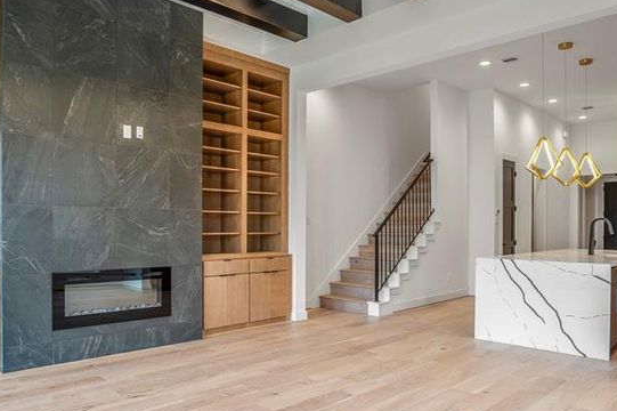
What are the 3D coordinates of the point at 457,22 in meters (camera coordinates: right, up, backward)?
(1.35, 1.68, -5.01)

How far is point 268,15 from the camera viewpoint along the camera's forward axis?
17.5ft

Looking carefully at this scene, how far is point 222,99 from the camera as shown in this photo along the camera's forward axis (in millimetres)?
6221

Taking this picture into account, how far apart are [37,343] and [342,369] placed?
249 centimetres

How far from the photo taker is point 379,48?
5.64m

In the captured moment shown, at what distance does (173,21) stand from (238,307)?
306 cm

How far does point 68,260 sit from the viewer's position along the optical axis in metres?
4.16

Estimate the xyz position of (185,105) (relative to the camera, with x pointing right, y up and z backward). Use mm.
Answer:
(-1257, 1007, -5134)

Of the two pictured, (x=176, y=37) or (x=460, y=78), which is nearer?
(x=176, y=37)

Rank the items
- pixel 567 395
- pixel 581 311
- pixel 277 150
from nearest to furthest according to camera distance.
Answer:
pixel 567 395
pixel 581 311
pixel 277 150

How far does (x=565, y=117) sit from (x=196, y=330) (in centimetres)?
906

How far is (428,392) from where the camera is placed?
145 inches

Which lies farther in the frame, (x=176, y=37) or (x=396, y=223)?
(x=396, y=223)

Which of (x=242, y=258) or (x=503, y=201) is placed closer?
(x=242, y=258)

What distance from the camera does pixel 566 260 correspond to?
527 centimetres

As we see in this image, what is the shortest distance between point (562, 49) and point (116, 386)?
654 centimetres

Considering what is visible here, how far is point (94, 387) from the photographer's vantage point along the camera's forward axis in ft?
11.6

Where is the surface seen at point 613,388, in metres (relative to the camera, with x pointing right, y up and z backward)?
(2.18, -1.33, -3.98)

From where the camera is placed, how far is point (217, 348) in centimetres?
479

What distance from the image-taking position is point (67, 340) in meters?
4.12

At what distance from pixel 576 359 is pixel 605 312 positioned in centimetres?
48

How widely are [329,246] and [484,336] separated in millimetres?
2649

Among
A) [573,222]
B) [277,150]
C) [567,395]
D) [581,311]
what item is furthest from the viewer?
[573,222]
